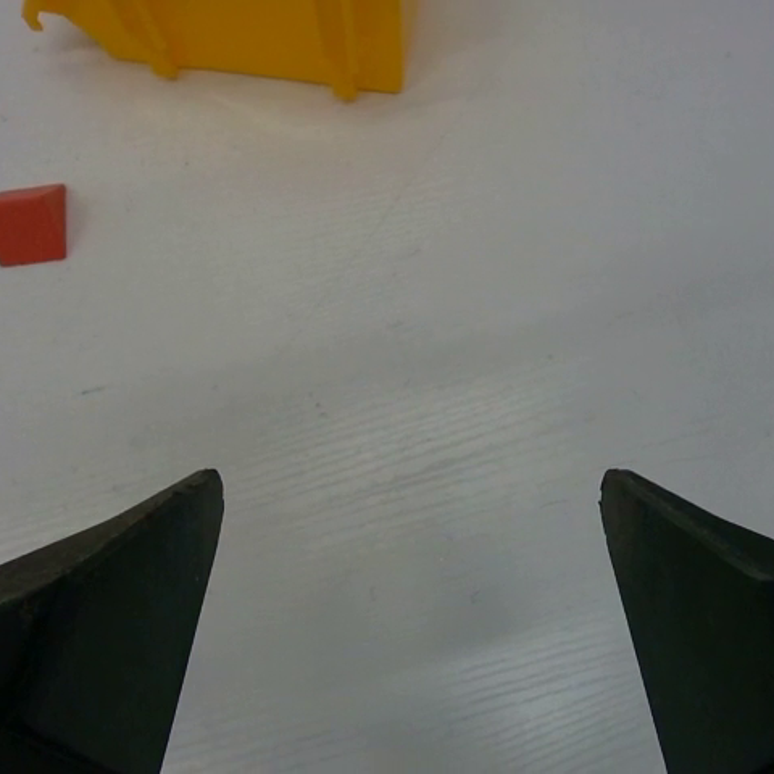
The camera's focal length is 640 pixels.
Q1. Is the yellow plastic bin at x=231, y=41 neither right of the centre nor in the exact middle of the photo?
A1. Yes.

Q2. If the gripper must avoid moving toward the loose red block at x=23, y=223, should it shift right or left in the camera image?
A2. Right.

